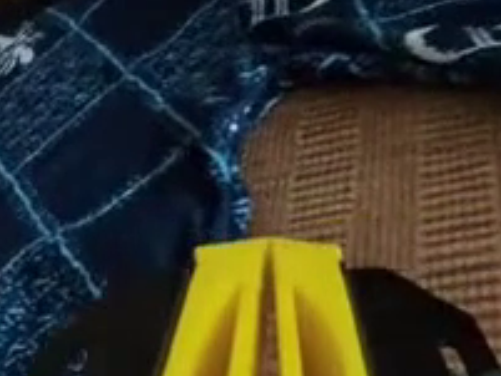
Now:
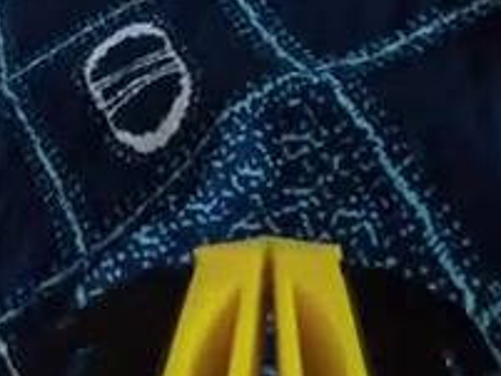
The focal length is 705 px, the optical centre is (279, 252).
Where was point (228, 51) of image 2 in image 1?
[8, 231]
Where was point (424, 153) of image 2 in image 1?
[111, 279]
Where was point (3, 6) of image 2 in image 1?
out of view
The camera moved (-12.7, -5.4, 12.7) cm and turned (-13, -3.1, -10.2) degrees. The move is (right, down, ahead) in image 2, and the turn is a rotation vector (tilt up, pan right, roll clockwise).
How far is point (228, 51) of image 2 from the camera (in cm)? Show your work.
Same point in image 1: (8, 231)
Lens distortion: too large to triangulate
Depth ≈ 34.5 cm
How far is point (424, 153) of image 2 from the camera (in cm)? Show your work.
Same point in image 1: (111, 279)
Lens distortion: small
Without the rotation = (111, 279) rotated by (13, 3.1, 10.2) degrees = (160, 91)
Shift in x = 160 − 424 = -264 px
Pixels from centre = 160 − 279 = -119 px
Depth = (focal length × move right − pixels from centre × move ahead) ÷ shift = (705 × (-12.7) − (-119) × 12.7) ÷ (-264) = (-8953.5 − (-1511.3)) ÷ (-264) = -7442.2 ÷ (-264) = 28.2 cm
